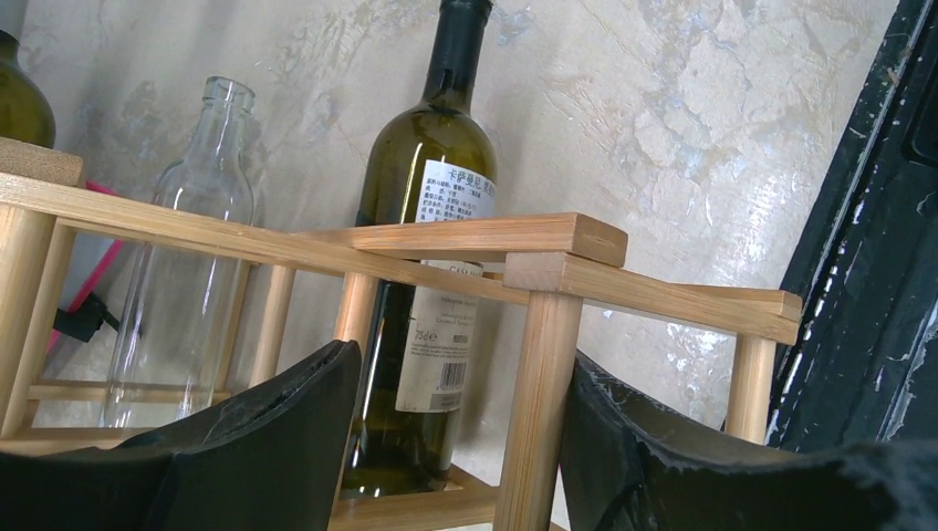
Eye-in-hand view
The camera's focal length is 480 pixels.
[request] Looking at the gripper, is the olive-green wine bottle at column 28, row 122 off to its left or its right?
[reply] Left
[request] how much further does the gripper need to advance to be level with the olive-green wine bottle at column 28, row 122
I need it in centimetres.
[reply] 12.9 cm
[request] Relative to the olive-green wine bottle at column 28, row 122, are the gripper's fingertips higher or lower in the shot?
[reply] Lower
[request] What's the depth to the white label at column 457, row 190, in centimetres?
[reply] 23.9 cm
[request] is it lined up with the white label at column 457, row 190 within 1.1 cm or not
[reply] No
